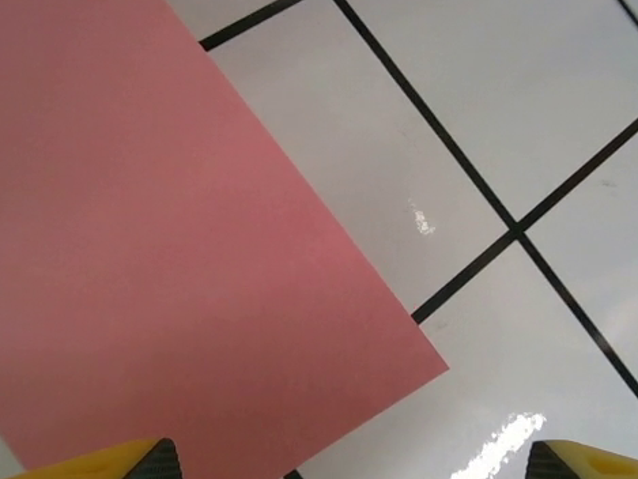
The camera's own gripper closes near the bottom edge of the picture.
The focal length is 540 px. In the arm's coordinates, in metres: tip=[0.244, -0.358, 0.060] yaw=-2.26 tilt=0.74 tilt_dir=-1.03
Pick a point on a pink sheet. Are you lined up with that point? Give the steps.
Pink sheet: pixel (135, 272)
Where the gripper would land if lowered vertically: (296, 440)
Offset right in the picture: about -0.043 m
Offset up in the picture: about 0.042 m
Picture right, in the arm's axes = (cos(yaw), sin(yaw)) = (cos(-2.26), sin(-2.26)) = (-0.636, -0.772)
Picture up, in the arm's axes = (-sin(yaw), cos(yaw)) = (0.772, -0.636)
Move = offset right * picture right + offset up * picture up = -0.043 * (-0.636, -0.772) + 0.042 * (0.772, -0.636) = (0.060, 0.006) m
Target = tip + move = (0.244, -0.358) + (0.060, 0.006) = (0.304, -0.352) m
Distance to move = sqrt(0.060^2 + 0.006^2) = 0.060 m
Lined up (within 0.02 m)? 0.060 >= 0.02, so no
